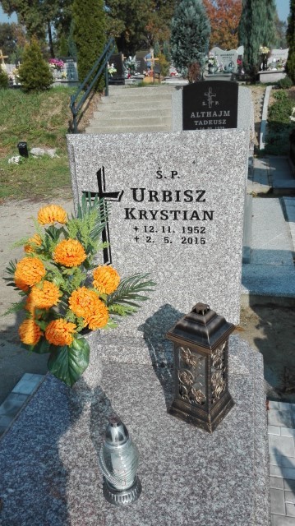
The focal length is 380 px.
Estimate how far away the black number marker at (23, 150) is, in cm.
615.0
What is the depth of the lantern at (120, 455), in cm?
100.2
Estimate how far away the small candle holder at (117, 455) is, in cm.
100.2
